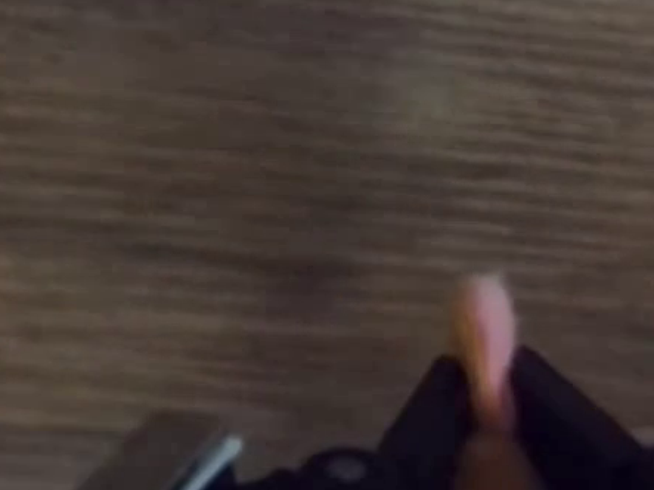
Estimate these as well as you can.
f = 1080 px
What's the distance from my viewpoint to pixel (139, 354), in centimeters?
20.4 centimeters

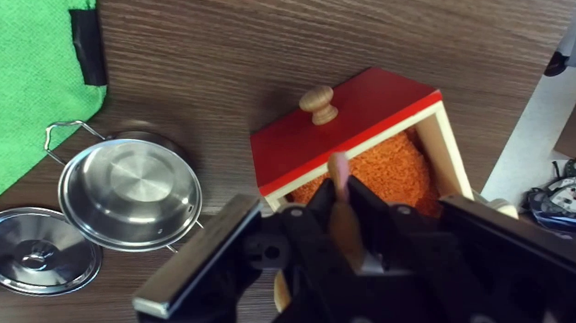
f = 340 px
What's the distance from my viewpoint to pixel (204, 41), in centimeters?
24.5 centimeters

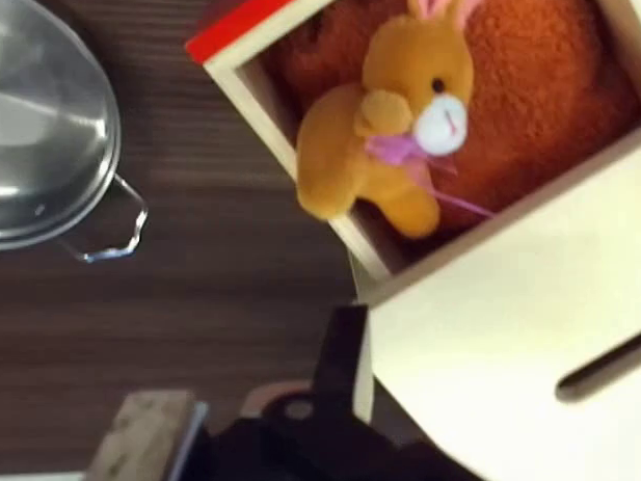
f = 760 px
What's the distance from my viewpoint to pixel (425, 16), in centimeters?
20.7 centimeters

